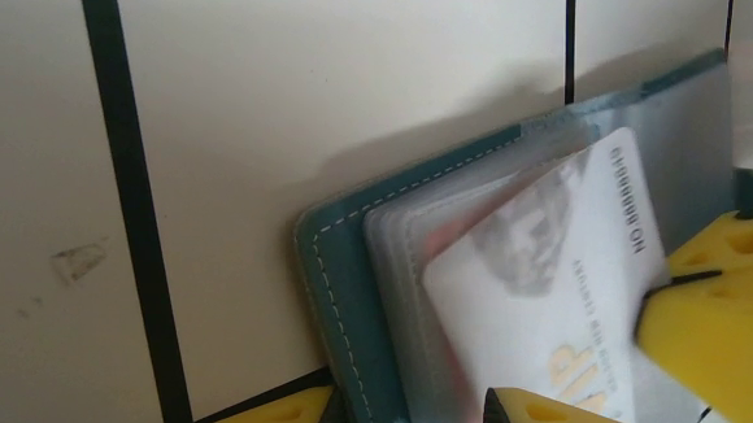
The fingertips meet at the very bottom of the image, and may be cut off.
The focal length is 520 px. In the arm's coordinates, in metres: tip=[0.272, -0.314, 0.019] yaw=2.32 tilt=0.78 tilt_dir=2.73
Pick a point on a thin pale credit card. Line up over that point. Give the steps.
Thin pale credit card: pixel (553, 261)
Where the gripper would land: (415, 410)
Offset right in the picture ≈ 0.027 m
Offset up in the picture ≈ 0.026 m
Picture right, in the arm's axes = (cos(yaw), sin(yaw)) = (cos(2.32), sin(2.32)) = (-0.681, 0.732)
Picture up, in the arm's axes = (-sin(yaw), cos(yaw)) = (-0.732, -0.681)
Move = offset right * picture right + offset up * picture up = 0.027 * (-0.681, 0.732) + 0.026 * (-0.732, -0.681) = (-0.037, 0.002) m
Target = tip + move = (0.272, -0.314) + (-0.037, 0.002) = (0.235, -0.312) m
Length of the move = sqrt((-0.037)^2 + 0.002^2) = 0.037 m
Already lined up (within 0.02 m)? 0.037 >= 0.02, so no
